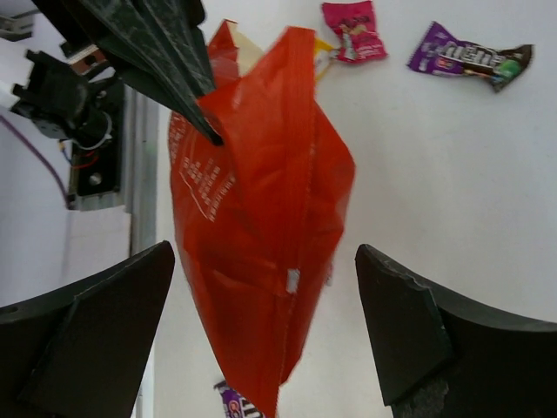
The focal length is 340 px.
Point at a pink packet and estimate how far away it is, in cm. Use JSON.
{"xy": [351, 21], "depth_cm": 48.5}
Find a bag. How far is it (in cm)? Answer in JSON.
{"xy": [259, 200], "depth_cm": 13.7}
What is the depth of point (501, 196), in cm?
39.3
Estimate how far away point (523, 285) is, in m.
0.365
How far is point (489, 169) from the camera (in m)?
0.404
